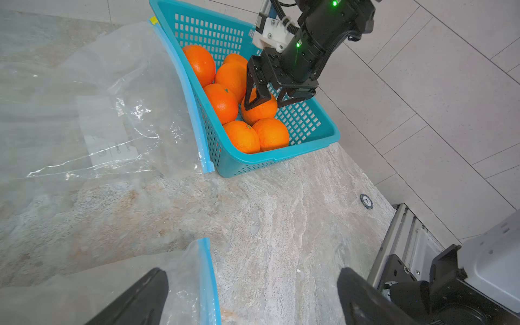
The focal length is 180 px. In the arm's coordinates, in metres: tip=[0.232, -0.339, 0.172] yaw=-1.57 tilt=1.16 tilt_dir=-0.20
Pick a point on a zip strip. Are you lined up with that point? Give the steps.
Zip strip: pixel (209, 281)
Going straight down, the gripper lands at: (198, 295)
Gap right in the picture ≈ 0.010 m
Gap up in the picture ≈ 0.012 m
Picture right, in the arm's axes = (cos(yaw), sin(yaw)) = (cos(-1.57), sin(-1.57)) = (0.001, -1.000)
Picture up, in the arm's axes = (-sin(yaw), cos(yaw)) = (1.000, 0.001)
Move = gap right × picture right + gap up × picture up = 0.010 × (0.001, -1.000) + 0.012 × (1.000, 0.001) = (0.012, -0.010) m
Target = tip + move = (0.232, -0.339) + (0.012, -0.010) = (0.244, -0.349) m
Length of the move = √(0.012² + (-0.010)²) = 0.016 m
Lined up (within 0.02 m)? 0.016 < 0.02, so yes
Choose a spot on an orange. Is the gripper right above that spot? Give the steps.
Orange: pixel (260, 110)
Going straight down, the gripper lands at: (198, 295)
Gap right in the picture ≈ 0.052 m
Gap up in the picture ≈ 0.263 m
Picture right, in the arm's axes = (cos(yaw), sin(yaw)) = (cos(-1.57), sin(-1.57)) = (0.001, -1.000)
Picture up, in the arm's axes = (-sin(yaw), cos(yaw)) = (1.000, 0.001)
Move = gap right × picture right + gap up × picture up = 0.052 × (0.001, -1.000) + 0.263 × (1.000, 0.001) = (0.263, -0.052) m
Target = tip + move = (0.232, -0.339) + (0.263, -0.052) = (0.495, -0.391) m
Length of the move = √(0.263² + (-0.052)²) = 0.268 m
Lined up (within 0.02 m)? 0.268 ≥ 0.02, so no
